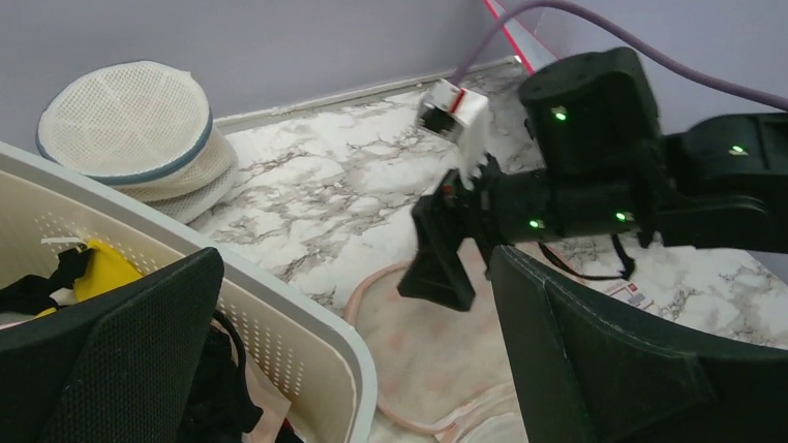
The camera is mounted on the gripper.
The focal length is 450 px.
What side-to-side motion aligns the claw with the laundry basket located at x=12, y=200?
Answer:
My estimate is 27.2 cm to the left.
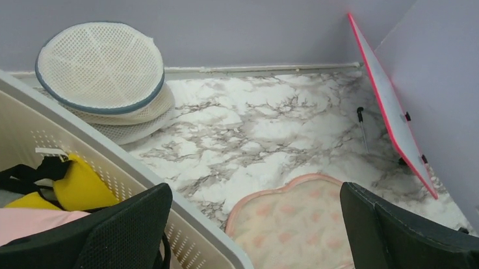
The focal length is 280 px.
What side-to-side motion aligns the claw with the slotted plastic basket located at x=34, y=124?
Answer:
My estimate is 24.5 cm to the left.
